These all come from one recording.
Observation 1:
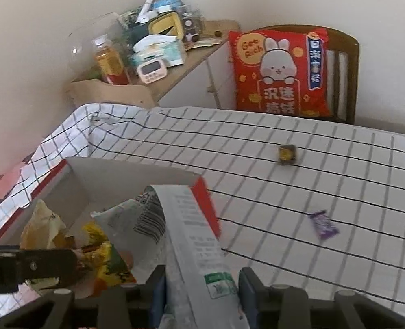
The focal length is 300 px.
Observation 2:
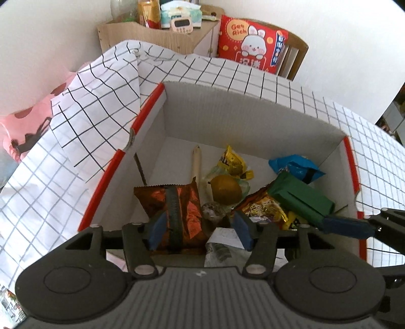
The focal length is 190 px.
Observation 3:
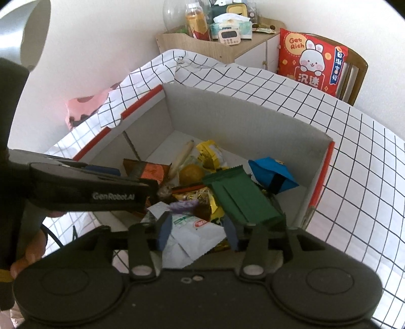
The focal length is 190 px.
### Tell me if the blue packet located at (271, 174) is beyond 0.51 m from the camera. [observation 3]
no

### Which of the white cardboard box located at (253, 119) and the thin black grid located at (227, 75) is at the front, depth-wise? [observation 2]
white cardboard box

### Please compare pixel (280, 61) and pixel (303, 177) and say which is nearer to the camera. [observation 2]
pixel (303, 177)

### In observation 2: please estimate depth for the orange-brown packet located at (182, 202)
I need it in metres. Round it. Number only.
0.22

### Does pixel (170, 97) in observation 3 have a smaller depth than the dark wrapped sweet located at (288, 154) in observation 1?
yes

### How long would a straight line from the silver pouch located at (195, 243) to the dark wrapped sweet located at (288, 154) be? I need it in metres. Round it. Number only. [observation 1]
0.38

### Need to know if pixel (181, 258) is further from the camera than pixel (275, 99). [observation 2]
no

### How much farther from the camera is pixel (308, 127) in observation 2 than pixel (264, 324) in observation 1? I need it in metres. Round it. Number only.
0.15

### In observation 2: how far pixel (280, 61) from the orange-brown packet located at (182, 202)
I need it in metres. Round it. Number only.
1.02

